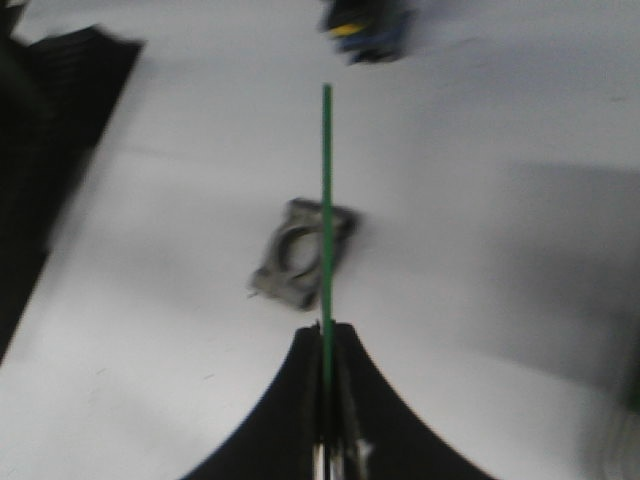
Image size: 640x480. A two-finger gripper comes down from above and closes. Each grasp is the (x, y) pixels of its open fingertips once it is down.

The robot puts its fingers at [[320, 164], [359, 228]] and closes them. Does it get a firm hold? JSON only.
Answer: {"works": false, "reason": "finger_hits_object"}

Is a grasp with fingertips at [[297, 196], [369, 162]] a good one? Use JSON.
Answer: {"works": true}

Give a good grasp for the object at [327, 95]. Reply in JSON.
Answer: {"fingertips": [[303, 217], [378, 171]]}

